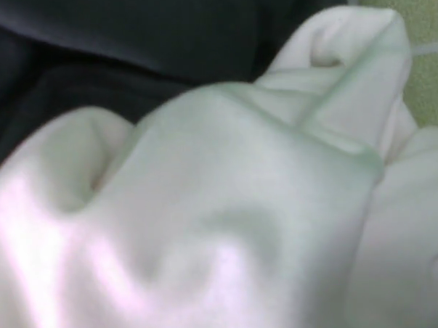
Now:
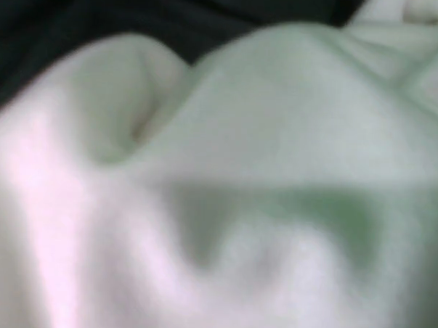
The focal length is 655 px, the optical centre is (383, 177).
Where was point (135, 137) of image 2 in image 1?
[93, 188]
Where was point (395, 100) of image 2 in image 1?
[288, 137]
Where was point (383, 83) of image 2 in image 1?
[278, 124]
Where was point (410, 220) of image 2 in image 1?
[302, 224]
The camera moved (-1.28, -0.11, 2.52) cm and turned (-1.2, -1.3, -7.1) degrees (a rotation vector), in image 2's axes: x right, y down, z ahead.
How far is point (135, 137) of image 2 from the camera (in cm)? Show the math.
Same point in image 1: (93, 188)
Lens distortion: small
Corrected for the turn = (93, 188) rotated by (1.2, 1.3, 7.1) degrees = (112, 140)
Shift in x = 112 - 135 = -23 px
Pixels from centre = 112 - 383 = -271 px
Depth = (focal length * move right - pixels from centre * move ahead) / shift = (655 * (-1.28) - (-271) * 2.52) / (-23) = (-838.4 - (-682.92)) / (-23) = -155.48 / (-23) = 6.8 cm
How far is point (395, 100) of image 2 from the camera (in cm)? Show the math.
Same point in image 1: (288, 137)
Lens distortion: small
Corrected for the turn = (288, 137) rotated by (1.2, 1.3, 7.1) degrees = (309, 113)
Shift in x = 309 - 395 = -86 px
Pixels from centre = 309 - 383 = -74 px
Depth = (focal length * move right - pixels from centre * move ahead) / shift = (655 * (-1.28) - (-74) * 2.52) / (-86) = (-838.4 - (-186.48)) / (-86) = -651.92 / (-86) = 7.6 cm
